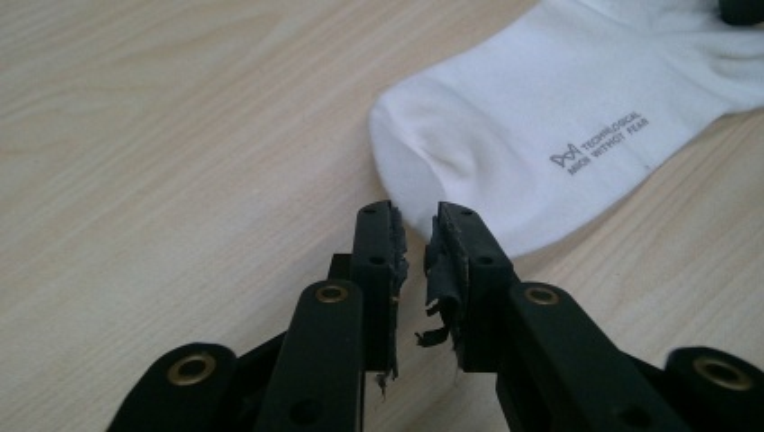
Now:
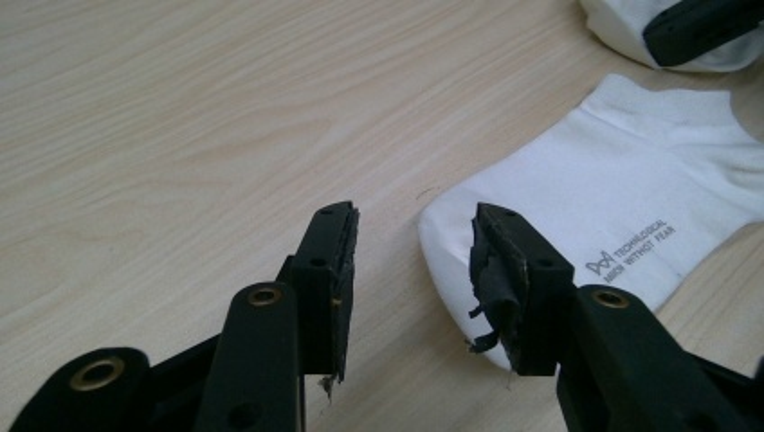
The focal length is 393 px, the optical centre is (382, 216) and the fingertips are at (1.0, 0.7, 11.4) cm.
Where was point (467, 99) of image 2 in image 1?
out of view
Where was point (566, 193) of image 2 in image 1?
[536, 84]
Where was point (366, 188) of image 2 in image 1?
[318, 86]
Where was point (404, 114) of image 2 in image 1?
[361, 4]
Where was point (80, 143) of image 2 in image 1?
out of view
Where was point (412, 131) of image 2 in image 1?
[370, 23]
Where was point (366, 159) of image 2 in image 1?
[318, 55]
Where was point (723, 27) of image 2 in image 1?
out of view
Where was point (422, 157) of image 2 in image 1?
[380, 51]
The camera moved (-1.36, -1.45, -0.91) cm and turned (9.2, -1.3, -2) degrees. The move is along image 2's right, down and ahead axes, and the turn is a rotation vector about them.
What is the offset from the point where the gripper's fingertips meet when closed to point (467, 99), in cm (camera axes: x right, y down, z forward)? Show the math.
In image 1: out of view, so can't triangulate
Depth ≈ 19.8 cm
Right of the camera = (x - centre x) * depth / focal length = (467 - 382) * 19.8 / 393 = 4.3 cm
Down from the camera = (y - centre y) * depth / focal length = (99 - 216) * 19.8 / 393 = -5.9 cm
From the fingertips = (right, down, depth) - fingertips = (4.3, -5.9, 19.8) - (1.0, 0.7, 11.4) = (3.3, -6.6, 8.4) cm
Between the fingers? no
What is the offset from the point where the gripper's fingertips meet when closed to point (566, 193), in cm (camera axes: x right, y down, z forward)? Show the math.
In image 1: (536, 84)
Lens distortion: small
With the camera's turn undone = (536, 84) rotated by (-9.2, 1.3, 2) degrees = (544, 156)
Disparity in y = 156 - 193 = -37 px
Pixels from centre = 156 - 216 = -60 px
Depth = (focal length * move down - pixels from centre * move ahead) / disparity = (393 * (-1.45) - (-60) * (-0.91)) / (-37) = (-569.85 - 54.6) / (-37) = -624.45 / (-37) = 16.9 cm
Right of the camera = (x - centre x) * depth / focal length = (566 - 382) * 16.9 / 393 = 7.9 cm
Down from the camera = (y - centre y) * depth / focal length = (193 - 216) * 16.9 / 393 = -1.0 cm
From the fingertips = (right, down, depth) - fingertips = (7.9, -1.0, 16.9) - (1.0, 0.7, 11.4) = (6.9, -1.7, 5.5) cm
Between the fingers? no
